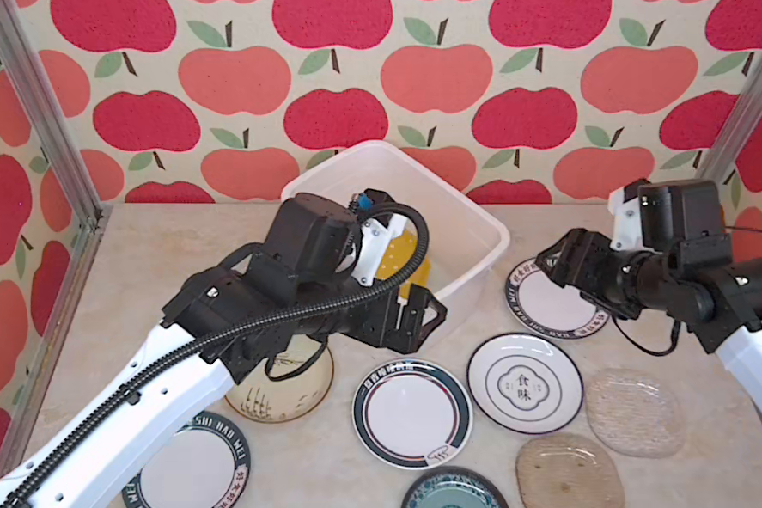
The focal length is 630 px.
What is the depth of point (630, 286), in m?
0.63
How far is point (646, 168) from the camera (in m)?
1.21
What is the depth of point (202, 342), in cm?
45.2
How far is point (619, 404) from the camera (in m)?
0.97
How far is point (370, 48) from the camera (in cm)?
102.4
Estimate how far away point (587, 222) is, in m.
1.22
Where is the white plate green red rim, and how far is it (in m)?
(411, 413), 0.955 m
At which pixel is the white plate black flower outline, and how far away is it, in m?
(528, 383), 0.987 m
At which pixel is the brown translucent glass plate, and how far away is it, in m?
(573, 485), 0.889 m
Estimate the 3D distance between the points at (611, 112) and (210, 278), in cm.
89.1
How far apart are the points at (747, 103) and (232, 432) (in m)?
0.99
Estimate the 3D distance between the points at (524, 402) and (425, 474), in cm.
19.8
